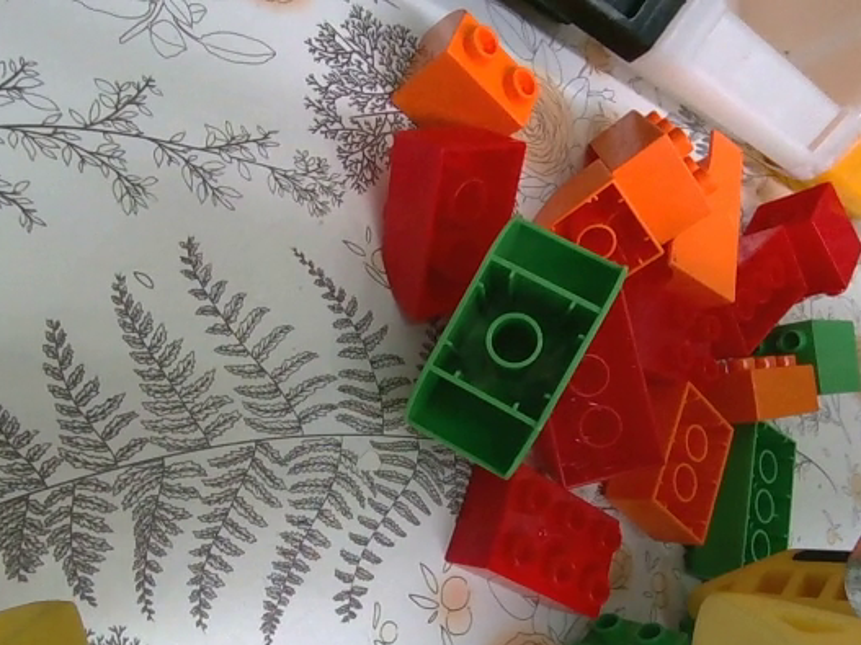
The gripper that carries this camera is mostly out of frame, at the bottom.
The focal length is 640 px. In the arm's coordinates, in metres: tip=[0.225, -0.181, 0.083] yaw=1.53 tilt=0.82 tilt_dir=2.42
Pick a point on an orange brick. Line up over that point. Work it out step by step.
Orange brick: pixel (466, 82)
Where the gripper would land: (226, 576)
Gap right in the image ~ 0.056 m
Gap up in the image ~ 0.132 m
Image right, in the arm's axes = (cos(yaw), sin(yaw)) = (cos(1.53), sin(1.53)) = (0.041, 0.999)
Image up, in the arm's axes = (-sin(yaw), cos(yaw)) = (-0.999, 0.041)
Move = gap right * image right + gap up * image up = 0.056 * (0.041, 0.999) + 0.132 * (-0.999, 0.041) = (-0.130, 0.061) m
New position = tip + move = (0.225, -0.181) + (-0.130, 0.061) = (0.095, -0.120) m
Length of the move = sqrt((-0.130)**2 + 0.061**2) = 0.144 m
Lined up before moving (within 0.02 m)? 0.144 >= 0.02, so no
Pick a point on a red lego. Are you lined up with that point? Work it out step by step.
Red lego: pixel (525, 531)
Where the gripper would land: (226, 576)
Gap right in the image ~ 0.080 m
Gap up in the image ~ 0.008 m
Image right, in the arm's axes = (cos(yaw), sin(yaw)) = (cos(1.53), sin(1.53)) = (0.041, 0.999)
Image up, in the arm's axes = (-sin(yaw), cos(yaw)) = (-0.999, 0.041)
Move = gap right * image right + gap up * image up = 0.080 * (0.041, 0.999) + 0.008 * (-0.999, 0.041) = (-0.005, 0.080) m
New position = tip + move = (0.225, -0.181) + (-0.005, 0.080) = (0.220, -0.101) m
Length of the move = sqrt((-0.005)**2 + 0.080**2) = 0.080 m
Lined up (within 0.02 m)? 0.080 >= 0.02, so no
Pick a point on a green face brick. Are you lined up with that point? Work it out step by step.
Green face brick: pixel (822, 343)
Where the gripper would land: (226, 576)
Gap right in the image ~ 0.240 m
Gap up in the image ~ 0.077 m
Image right, in the arm's axes = (cos(yaw), sin(yaw)) = (cos(1.53), sin(1.53)) = (0.041, 0.999)
Image up, in the arm's axes = (-sin(yaw), cos(yaw)) = (-0.999, 0.041)
Move = gap right * image right + gap up * image up = 0.240 * (0.041, 0.999) + 0.077 * (-0.999, 0.041) = (-0.067, 0.243) m
New position = tip + move = (0.225, -0.181) + (-0.067, 0.243) = (0.158, 0.062) m
Length of the move = sqrt((-0.067)**2 + 0.243**2) = 0.252 m
Lined up (within 0.02 m)? 0.252 >= 0.02, so no
